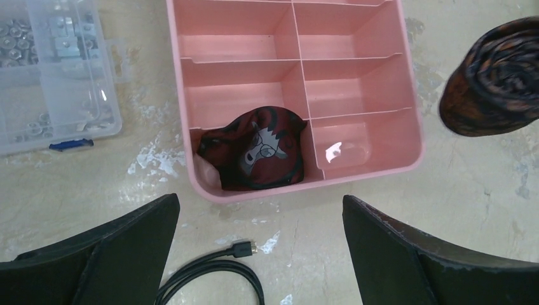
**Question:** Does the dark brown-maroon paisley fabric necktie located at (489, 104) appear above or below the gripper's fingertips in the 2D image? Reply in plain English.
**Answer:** In the 2D image, the dark brown-maroon paisley fabric necktie located at (489, 104) is above the gripper's fingertips.

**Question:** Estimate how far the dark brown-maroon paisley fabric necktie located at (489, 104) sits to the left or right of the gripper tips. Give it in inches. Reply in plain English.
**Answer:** About 5 inches to the right, I think.

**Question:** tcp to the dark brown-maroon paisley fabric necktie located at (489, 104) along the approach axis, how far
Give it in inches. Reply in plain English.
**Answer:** Still 2 inches.

